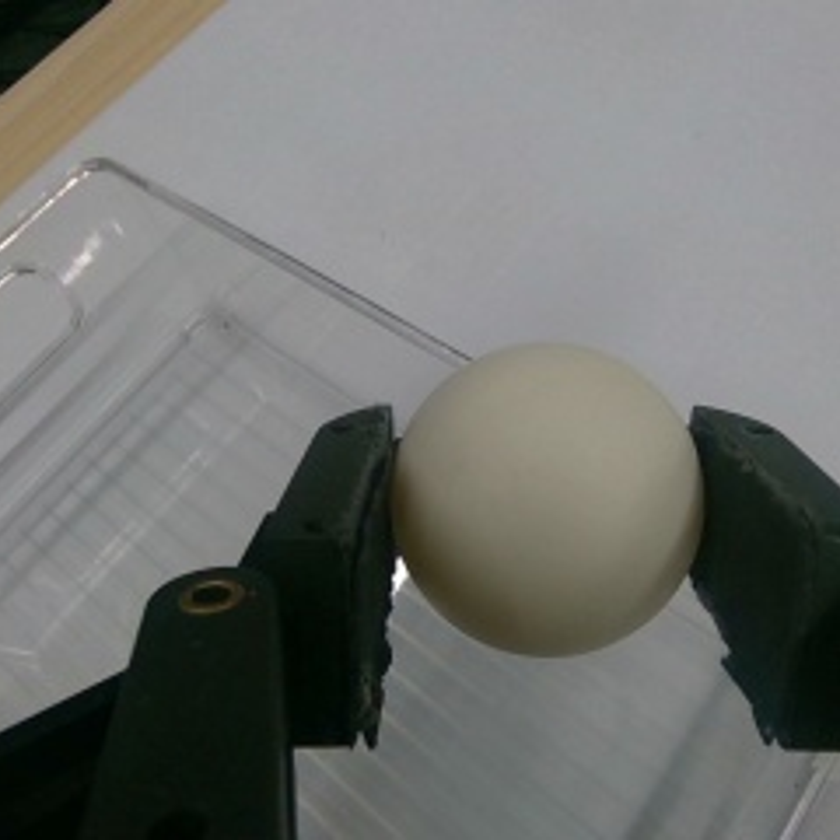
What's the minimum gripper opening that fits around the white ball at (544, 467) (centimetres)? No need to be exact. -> It's about 4cm across.
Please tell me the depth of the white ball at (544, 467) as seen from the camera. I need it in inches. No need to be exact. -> Around 3in.
